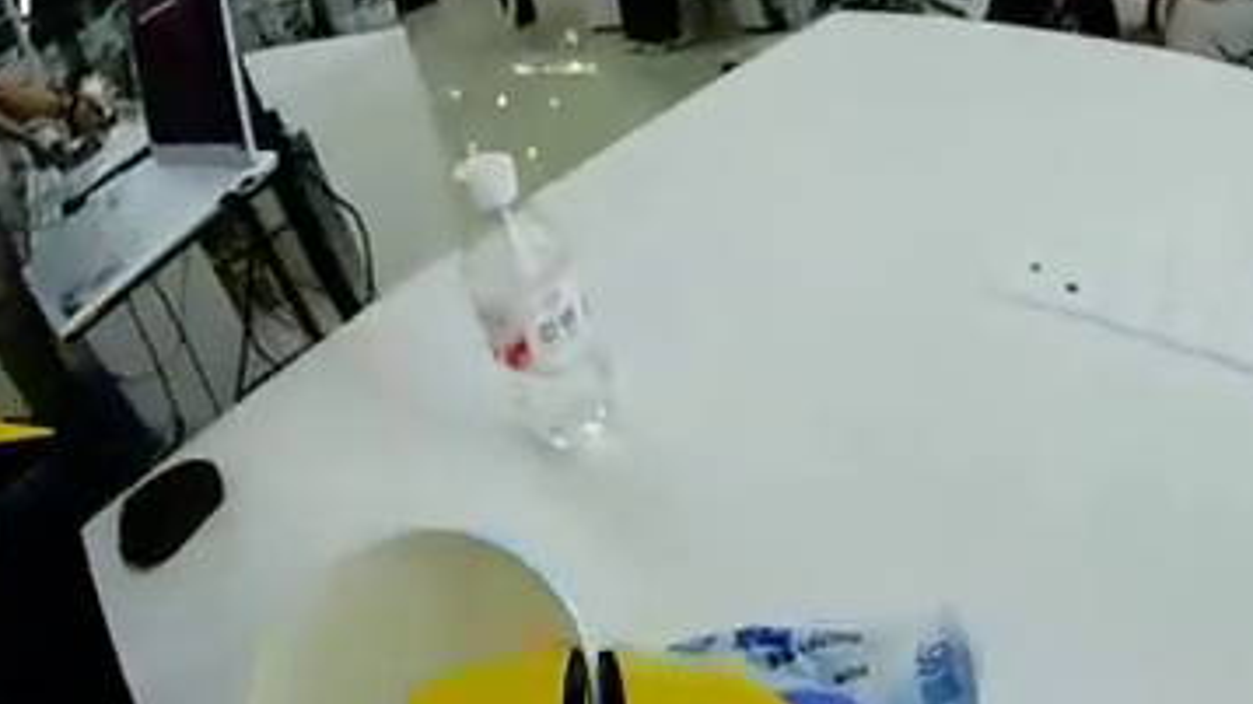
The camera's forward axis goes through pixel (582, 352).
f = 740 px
- Give the bottle's coordinates in the camera frame, in centimetres, with axes x right, y down, z forward.
= (-3.1, -0.6, 39.2)
- Taking the camera as the origin, where is the paper cup? Express it as x, y, z in centimetres along x right, y down, z forward.
= (-3.5, 5.7, 14.0)
- in camera coordinates (x right, y down, z forward), what is the position of the blue wrapper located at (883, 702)? use centimetres.
= (12.0, 15.5, 26.0)
